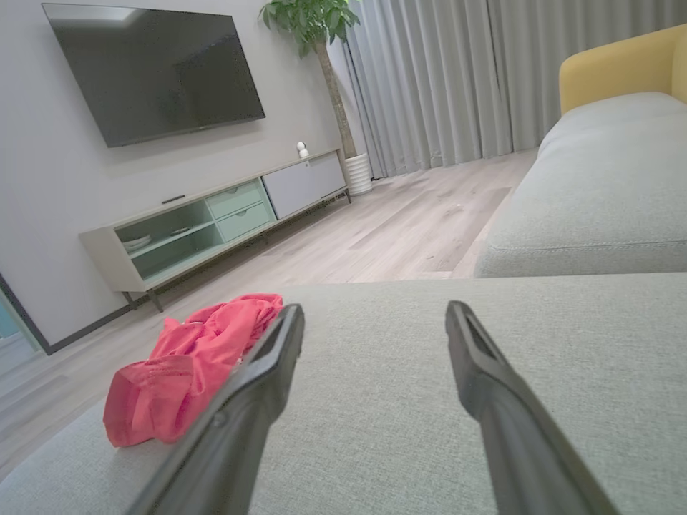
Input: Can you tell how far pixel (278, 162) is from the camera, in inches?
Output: About 124.5 in from the camera.
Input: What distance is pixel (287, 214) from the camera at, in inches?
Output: Estimated at 104.9 in.
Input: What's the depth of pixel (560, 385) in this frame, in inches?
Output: The camera is 8.8 in from pixel (560, 385).
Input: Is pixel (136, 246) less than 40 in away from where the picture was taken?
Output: nope
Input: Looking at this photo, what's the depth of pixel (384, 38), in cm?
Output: Estimated at 367.7 cm.
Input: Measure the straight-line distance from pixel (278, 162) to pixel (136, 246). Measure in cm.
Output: Just about 150.7 cm.
